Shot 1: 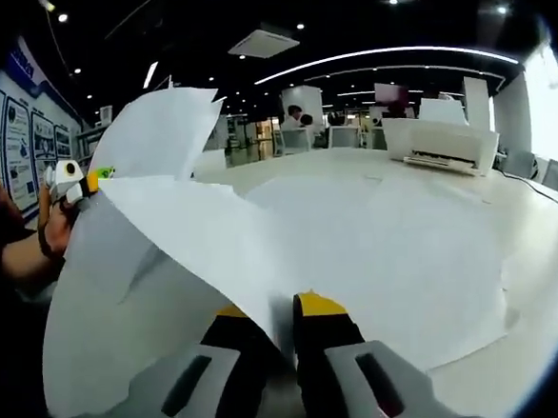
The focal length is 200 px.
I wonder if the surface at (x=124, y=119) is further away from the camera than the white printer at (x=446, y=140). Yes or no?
no
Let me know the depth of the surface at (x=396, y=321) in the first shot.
9.0 centimetres
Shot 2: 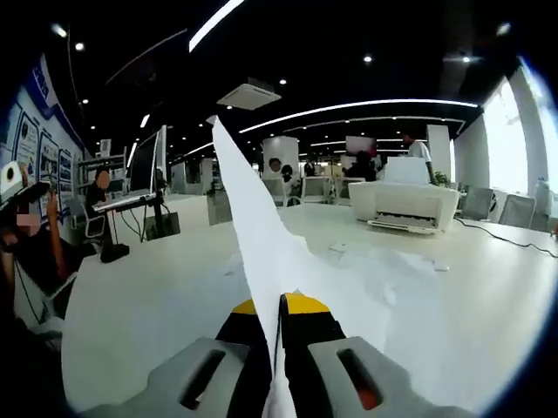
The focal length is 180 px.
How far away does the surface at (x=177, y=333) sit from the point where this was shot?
16.2 centimetres
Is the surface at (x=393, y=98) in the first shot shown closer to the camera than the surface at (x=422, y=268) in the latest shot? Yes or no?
no
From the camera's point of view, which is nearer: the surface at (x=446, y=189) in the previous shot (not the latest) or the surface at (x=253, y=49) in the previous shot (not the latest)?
the surface at (x=446, y=189) in the previous shot (not the latest)
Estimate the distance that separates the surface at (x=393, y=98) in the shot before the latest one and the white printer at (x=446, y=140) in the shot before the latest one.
271.1 centimetres
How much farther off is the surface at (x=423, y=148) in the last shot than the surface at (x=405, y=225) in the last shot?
136.5 centimetres
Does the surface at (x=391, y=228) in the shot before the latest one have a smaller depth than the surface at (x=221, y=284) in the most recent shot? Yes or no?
yes
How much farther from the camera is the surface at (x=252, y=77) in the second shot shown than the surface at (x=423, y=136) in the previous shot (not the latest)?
201.4 centimetres
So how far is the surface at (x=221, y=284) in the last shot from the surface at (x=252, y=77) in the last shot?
332.5 centimetres
